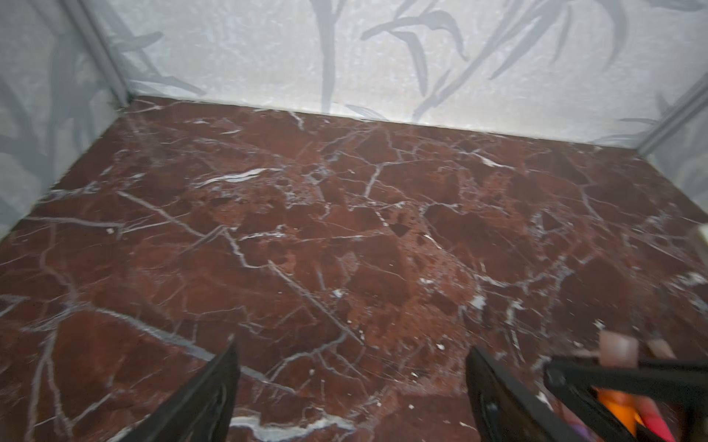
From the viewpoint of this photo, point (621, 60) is 50.5 centimetres away.
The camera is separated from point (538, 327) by 29.8 centimetres.
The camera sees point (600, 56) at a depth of 49.8 centimetres.
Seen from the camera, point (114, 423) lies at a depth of 19.9 centimetres.
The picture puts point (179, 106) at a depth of 46.3 centimetres.
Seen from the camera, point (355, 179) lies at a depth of 40.8 centimetres.
